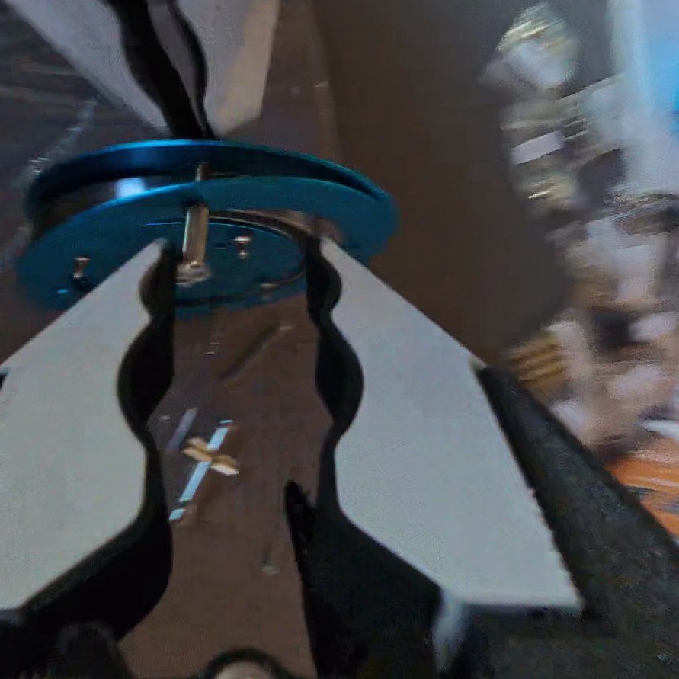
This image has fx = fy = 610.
Along the viewing direction, how far away is the assembly located at [72, 256], in inches? Leave out the unit.
6.3

Along the viewing direction, how far away is the spot at pixel [190, 140], in inches? Leave out the unit.
5.5

Along the viewing direction, how far away is the spot at pixel [39, 296], in inches? Leave out the unit.
7.2

Along the viewing direction, how far away is the spot at pixel [650, 366], in inches? Leave out the unit.
15.4

Along the viewing direction, how far away is the spot at pixel [475, 404], in inches? Leave out the unit.
3.6

Along the viewing direction, how far away is the spot at pixel [13, 241], in inches? Leave out the unit.
8.7

